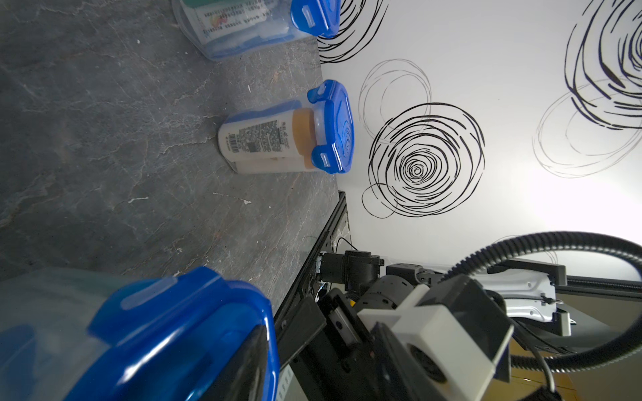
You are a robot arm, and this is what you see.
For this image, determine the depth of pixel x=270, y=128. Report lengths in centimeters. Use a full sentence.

The estimated depth of pixel x=270, y=128 from the camera is 23.3 cm.

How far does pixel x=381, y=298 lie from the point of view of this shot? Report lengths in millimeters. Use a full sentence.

Along the camera's viewing axis, pixel x=381, y=298 is 213 mm out.

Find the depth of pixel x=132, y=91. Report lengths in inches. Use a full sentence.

In camera coordinates, pixel x=132, y=91 has a depth of 7.2 in.

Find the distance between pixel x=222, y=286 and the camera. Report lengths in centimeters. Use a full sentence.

Pixel x=222, y=286 is at a depth of 9.5 cm.

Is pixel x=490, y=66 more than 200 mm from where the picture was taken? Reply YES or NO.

YES

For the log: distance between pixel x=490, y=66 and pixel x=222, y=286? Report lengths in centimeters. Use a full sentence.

Between pixel x=490, y=66 and pixel x=222, y=286, the distance is 69.9 cm.

